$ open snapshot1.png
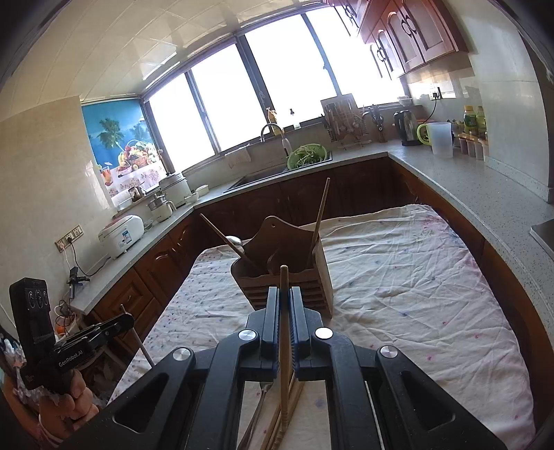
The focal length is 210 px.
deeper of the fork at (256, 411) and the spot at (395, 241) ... the spot at (395, 241)
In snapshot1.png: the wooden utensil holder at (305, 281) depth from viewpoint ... 32.2 cm
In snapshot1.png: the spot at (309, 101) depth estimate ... 161.8 cm
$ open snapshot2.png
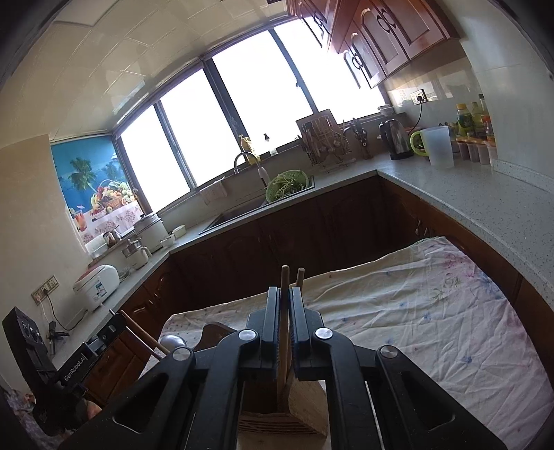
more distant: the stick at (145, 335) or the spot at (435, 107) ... the spot at (435, 107)
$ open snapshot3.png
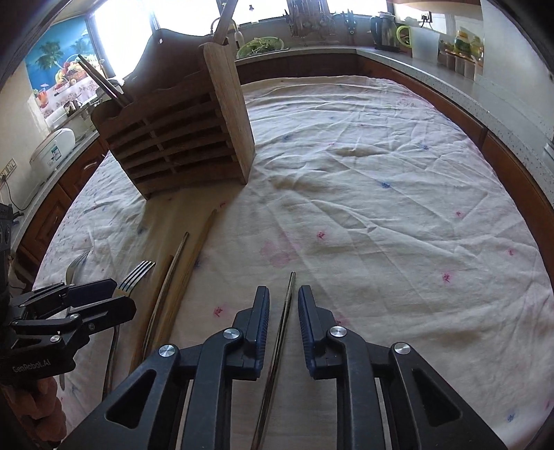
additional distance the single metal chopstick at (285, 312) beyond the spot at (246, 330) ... 3.8 cm
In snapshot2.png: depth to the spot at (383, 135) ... 95.2 cm
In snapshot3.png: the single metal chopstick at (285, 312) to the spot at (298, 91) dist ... 39.4 cm
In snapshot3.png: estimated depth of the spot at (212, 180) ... 21.3 cm
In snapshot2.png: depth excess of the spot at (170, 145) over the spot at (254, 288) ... 38.4 cm
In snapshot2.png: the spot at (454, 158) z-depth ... 65.4 cm
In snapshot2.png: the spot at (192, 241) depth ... 130.9 cm
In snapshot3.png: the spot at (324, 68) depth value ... 82.6 cm
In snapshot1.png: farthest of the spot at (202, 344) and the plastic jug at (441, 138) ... the plastic jug at (441, 138)
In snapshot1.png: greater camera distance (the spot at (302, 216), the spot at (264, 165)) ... the spot at (264, 165)
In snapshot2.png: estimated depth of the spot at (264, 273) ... 132.9 cm
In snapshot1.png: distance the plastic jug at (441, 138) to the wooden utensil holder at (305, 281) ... 91.5 cm
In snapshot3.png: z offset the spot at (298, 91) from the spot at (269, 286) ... 20.7 cm
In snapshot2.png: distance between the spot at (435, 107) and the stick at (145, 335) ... 153.1 cm
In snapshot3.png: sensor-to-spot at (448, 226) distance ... 13.1 cm
